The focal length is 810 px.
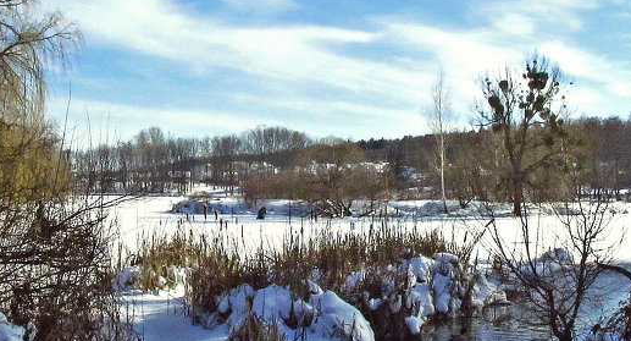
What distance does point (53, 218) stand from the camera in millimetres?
6337

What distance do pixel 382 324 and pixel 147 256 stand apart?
405 cm

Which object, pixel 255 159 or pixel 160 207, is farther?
pixel 255 159

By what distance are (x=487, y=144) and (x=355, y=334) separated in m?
24.5

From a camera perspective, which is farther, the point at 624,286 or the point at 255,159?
the point at 255,159

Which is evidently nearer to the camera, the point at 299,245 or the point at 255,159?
the point at 299,245

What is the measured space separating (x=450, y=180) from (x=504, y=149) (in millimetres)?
7979

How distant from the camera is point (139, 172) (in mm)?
9856

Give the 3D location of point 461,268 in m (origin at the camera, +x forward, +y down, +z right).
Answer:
(13.50, 1.62, 2.39)

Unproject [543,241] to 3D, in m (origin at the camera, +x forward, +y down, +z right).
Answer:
(18.30, 1.58, 5.01)

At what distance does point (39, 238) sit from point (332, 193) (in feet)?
104

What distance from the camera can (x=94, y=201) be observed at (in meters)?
6.82

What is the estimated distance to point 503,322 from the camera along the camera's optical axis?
1220 cm

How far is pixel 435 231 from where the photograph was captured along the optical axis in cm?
1595

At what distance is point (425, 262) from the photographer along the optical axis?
13.0 m

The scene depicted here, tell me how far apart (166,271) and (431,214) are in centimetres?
1690

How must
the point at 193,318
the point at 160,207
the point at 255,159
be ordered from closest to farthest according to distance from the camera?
the point at 193,318 < the point at 160,207 < the point at 255,159

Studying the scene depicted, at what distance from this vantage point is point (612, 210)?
7578mm

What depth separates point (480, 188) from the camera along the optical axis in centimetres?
1208

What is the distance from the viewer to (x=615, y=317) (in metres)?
5.12

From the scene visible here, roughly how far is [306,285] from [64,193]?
472 cm

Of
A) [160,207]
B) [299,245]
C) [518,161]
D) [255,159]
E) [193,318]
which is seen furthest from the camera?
[255,159]

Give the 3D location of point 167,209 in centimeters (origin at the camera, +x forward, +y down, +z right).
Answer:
(3558, 175, -658)
